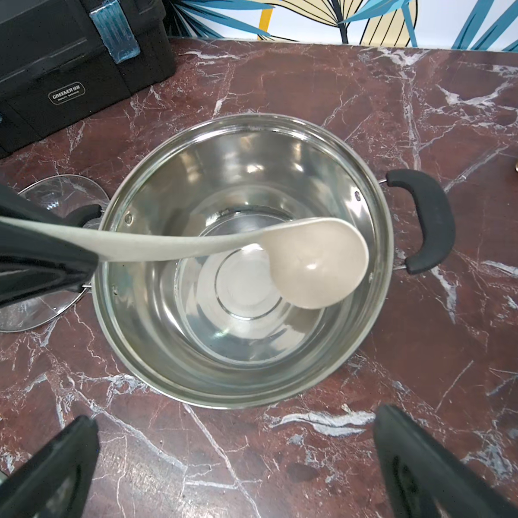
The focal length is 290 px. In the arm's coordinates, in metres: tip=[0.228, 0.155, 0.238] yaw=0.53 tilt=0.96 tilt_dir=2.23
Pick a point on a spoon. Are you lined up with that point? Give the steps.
Spoon: pixel (317, 249)
Going straight down, the gripper lands at: (277, 421)
Offset right in the image ≈ 0.048 m
Offset up in the image ≈ 0.122 m
Image right, in the arm's axes = (cos(yaw), sin(yaw)) = (cos(0.53), sin(0.53)) = (0.863, 0.506)
Image up, in the arm's axes = (-sin(yaw), cos(yaw)) = (-0.506, 0.863)
Move = offset right · image right + offset up · image up = 0.048 · (0.863, 0.506) + 0.122 · (-0.506, 0.863) = (-0.020, 0.130) m
Goal = tip + move = (0.228, 0.155) + (-0.020, 0.130) = (0.208, 0.285) m
Distance to move = √((-0.020)² + 0.130²) = 0.132 m
Lined up (within 0.02 m)? 0.132 ≥ 0.02, so no
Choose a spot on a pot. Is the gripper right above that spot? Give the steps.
Pot: pixel (199, 324)
Going straight down, the gripper lands at: (277, 421)
Offset right in the image ≈ -0.085 m
Offset up in the image ≈ 0.094 m
Image right, in the arm's axes = (cos(yaw), sin(yaw)) = (cos(0.53), sin(0.53)) = (0.863, 0.506)
Image up, in the arm's axes = (-sin(yaw), cos(yaw)) = (-0.506, 0.863)
Move = offset right · image right + offset up · image up = -0.085 · (0.863, 0.506) + 0.094 · (-0.506, 0.863) = (-0.121, 0.038) m
Goal = tip + move = (0.228, 0.155) + (-0.121, 0.038) = (0.107, 0.193) m
Distance to move = √((-0.121)² + 0.038²) = 0.127 m
Lined up (within 0.02 m)? 0.127 ≥ 0.02, so no
